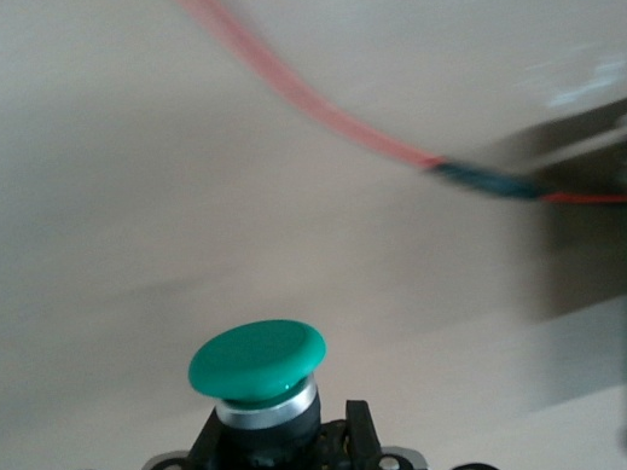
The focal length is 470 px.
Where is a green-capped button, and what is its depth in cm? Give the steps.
Location: (257, 360)
Edge pixels: (190, 378), (324, 345)
Size in the image = √((324 − 190)² + (378 − 345)²) = 138 px
Real size ≈ 4.0 cm
Depth = focal length × real size / size in the image = 470 × 4.0 / 138 = 13.6 cm
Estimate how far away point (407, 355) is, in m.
0.27
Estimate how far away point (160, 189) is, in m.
0.21
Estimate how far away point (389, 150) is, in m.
0.22
